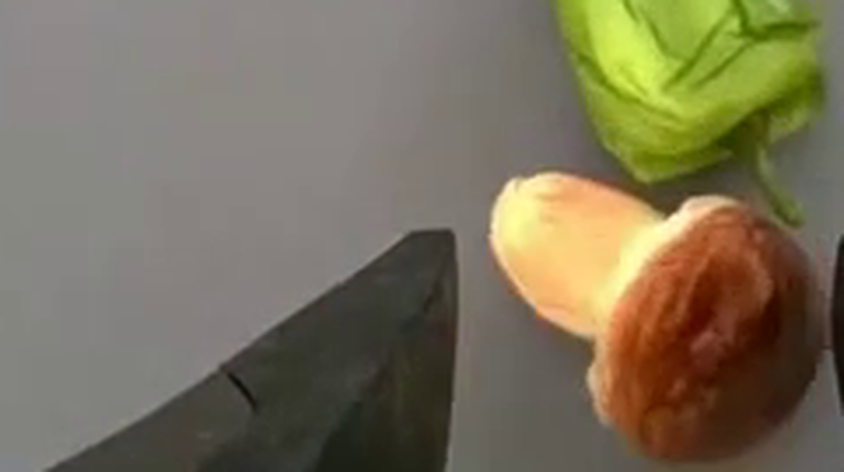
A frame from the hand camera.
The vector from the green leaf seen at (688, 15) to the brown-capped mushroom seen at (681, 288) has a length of 28mm.
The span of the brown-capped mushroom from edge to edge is 20mm.
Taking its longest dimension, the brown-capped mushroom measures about 30mm.
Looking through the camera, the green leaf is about 115mm away.
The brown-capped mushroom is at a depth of 107mm.
